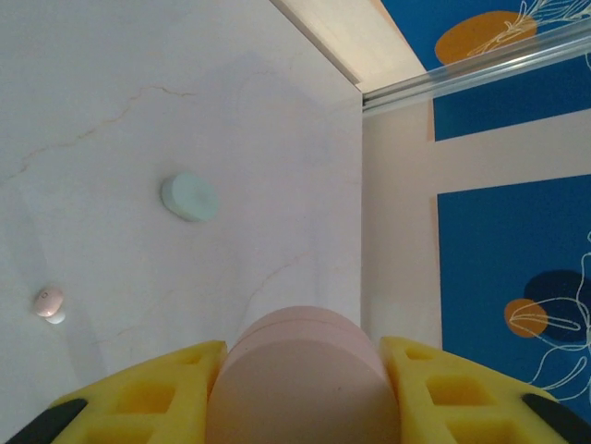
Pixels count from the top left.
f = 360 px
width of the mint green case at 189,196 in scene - 6.2 centimetres.
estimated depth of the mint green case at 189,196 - 36.7 centimetres.
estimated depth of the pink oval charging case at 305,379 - 7.3 centimetres.
